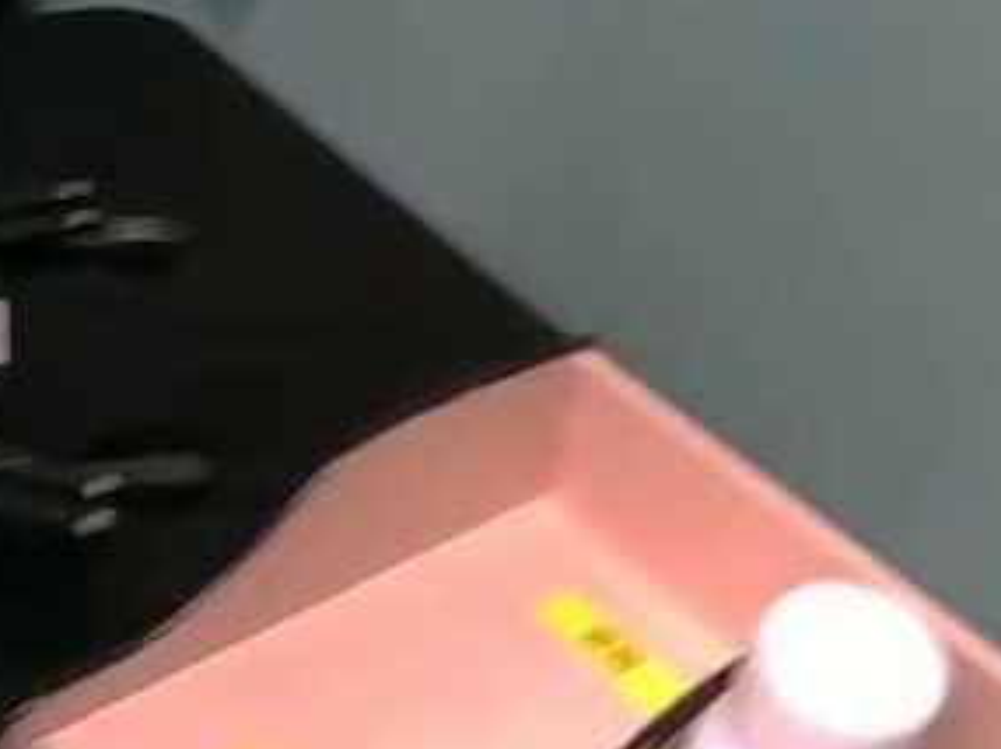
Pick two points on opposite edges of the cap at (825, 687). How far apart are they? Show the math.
Real size ~ 3.1 cm
Opposite edges: (753, 655), (919, 730)
Size in the image = sqrt((919 - 753)**2 + (730 - 655)**2) = 182 px
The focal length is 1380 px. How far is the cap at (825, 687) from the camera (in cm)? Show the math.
Depth = focal length * real size / size in the image = 1380 * 3.1 / 182 = 23.5 cm
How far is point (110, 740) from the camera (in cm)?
33.3
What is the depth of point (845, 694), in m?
0.237
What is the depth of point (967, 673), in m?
0.330
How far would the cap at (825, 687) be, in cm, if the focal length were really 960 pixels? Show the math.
Depth = focal length * real size / size in the image = 960 * 3.1 / 182 = 16.4 cm
